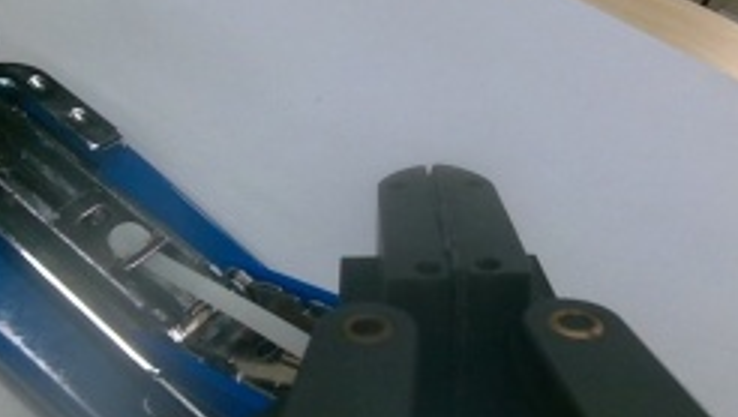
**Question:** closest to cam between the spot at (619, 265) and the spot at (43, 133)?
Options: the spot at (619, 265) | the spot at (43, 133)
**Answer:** the spot at (43, 133)

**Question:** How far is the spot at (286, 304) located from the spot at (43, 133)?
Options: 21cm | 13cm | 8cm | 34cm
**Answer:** 8cm

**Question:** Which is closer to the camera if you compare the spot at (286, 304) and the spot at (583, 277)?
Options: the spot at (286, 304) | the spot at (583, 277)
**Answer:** the spot at (286, 304)

